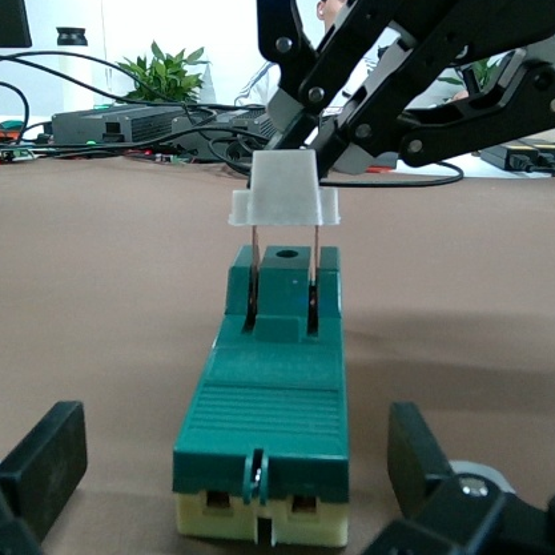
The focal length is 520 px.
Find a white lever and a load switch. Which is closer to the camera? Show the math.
White lever: pixel (284, 192), depth ≈ 16.7 cm
Load switch: pixel (270, 410), depth ≈ 14.0 cm
Compare the depths: 14.0 < 16.7
Closer to the camera: load switch
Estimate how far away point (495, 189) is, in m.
0.552
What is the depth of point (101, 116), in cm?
73.2
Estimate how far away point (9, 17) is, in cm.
76.8
